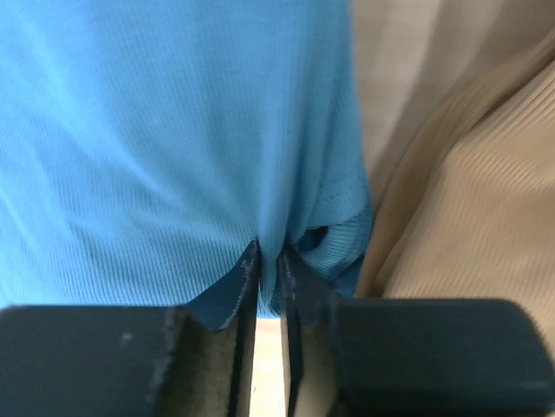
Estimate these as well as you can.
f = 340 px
If the ribbed cloth at (176, 132) were picked up and set down at the tan cloth at (465, 229), it would have traveled across the image to the right.
The tan cloth at (465, 229) is the target; the vertical direction the ribbed cloth at (176, 132) needs to travel in the image is down.
